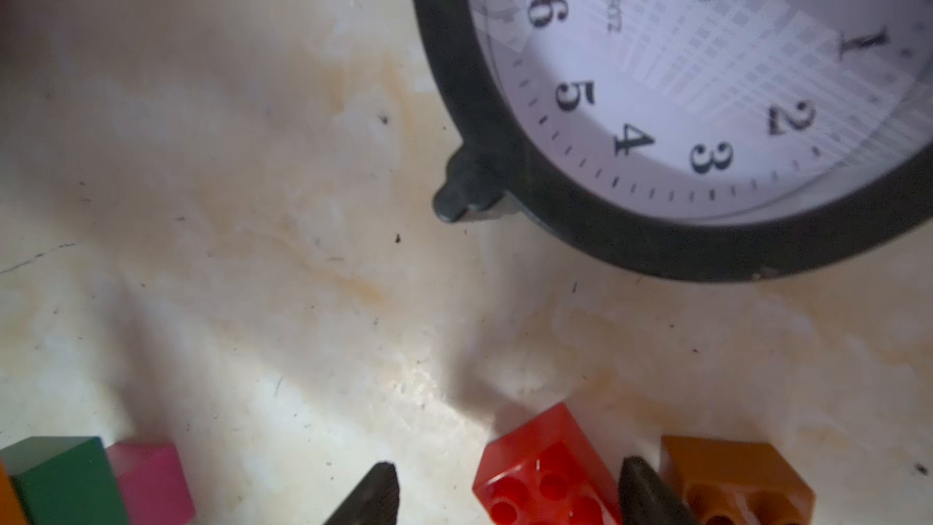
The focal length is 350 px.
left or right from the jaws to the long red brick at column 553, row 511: Right
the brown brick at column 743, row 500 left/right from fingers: Right by 61 millimetres
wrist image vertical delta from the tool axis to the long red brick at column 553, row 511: Down by 8 millimetres
